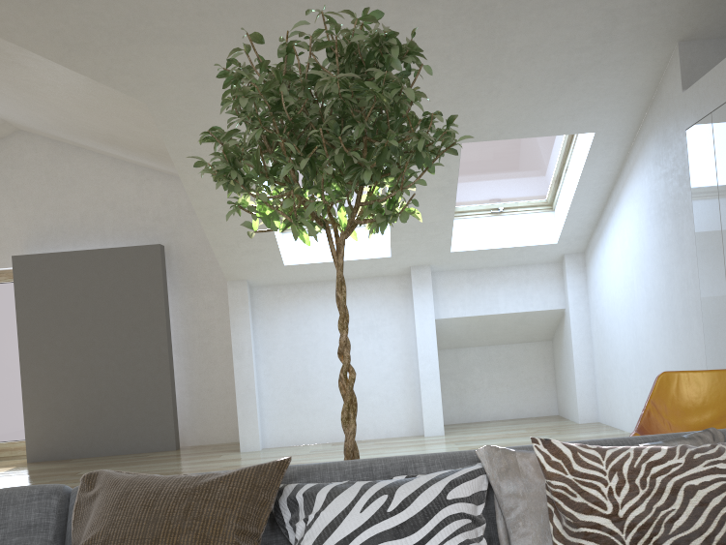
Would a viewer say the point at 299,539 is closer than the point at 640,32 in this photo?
Yes

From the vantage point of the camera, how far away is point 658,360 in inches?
261

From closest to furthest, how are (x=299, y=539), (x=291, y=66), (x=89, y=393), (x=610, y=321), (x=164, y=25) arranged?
1. (x=299, y=539)
2. (x=291, y=66)
3. (x=164, y=25)
4. (x=610, y=321)
5. (x=89, y=393)

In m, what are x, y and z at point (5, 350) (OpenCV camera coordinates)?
(-4.08, 0.90, 9.90)

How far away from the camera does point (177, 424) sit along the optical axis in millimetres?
9419

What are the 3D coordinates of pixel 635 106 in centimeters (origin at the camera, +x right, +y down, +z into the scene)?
(206, -124, 649)

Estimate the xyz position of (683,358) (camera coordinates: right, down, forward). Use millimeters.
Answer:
(2316, 620, 6092)

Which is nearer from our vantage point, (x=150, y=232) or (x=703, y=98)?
(x=703, y=98)

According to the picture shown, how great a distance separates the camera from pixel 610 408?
8053 millimetres

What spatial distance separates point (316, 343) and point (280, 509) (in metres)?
6.69

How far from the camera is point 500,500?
2045mm

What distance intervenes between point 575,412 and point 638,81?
370 centimetres

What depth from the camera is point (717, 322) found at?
5445 mm

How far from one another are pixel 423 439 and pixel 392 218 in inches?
233

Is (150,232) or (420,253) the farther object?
(150,232)

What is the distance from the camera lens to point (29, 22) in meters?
5.35

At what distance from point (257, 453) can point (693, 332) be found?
434 centimetres

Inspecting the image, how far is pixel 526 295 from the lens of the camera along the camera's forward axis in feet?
28.8

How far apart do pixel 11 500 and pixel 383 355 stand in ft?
21.8

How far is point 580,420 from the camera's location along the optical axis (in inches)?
334

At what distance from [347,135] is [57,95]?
4962mm

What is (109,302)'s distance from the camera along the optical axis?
30.8 feet

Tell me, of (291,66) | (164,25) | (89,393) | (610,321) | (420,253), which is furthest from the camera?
(89,393)
